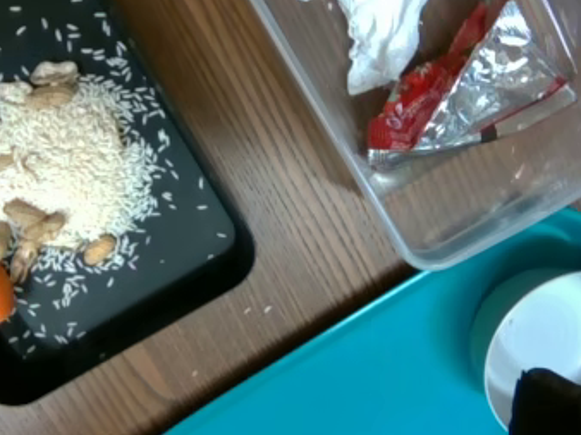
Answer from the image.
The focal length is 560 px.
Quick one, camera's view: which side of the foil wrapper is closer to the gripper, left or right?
left

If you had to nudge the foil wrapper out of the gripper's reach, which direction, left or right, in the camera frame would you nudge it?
right

